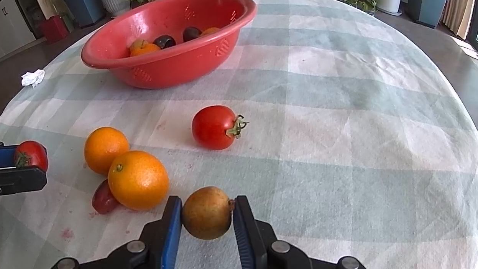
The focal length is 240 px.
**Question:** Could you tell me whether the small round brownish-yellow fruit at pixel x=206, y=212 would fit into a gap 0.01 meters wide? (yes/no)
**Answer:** No.

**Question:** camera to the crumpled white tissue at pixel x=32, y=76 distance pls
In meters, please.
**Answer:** 0.32

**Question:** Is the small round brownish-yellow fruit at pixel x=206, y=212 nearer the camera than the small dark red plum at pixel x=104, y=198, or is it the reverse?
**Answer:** small round brownish-yellow fruit

